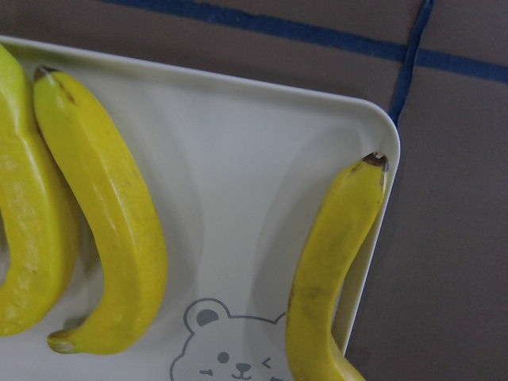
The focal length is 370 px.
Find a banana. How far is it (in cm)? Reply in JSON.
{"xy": [90, 152], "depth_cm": 20.3}
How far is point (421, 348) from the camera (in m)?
0.296
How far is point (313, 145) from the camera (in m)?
0.242
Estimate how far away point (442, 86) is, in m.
0.237
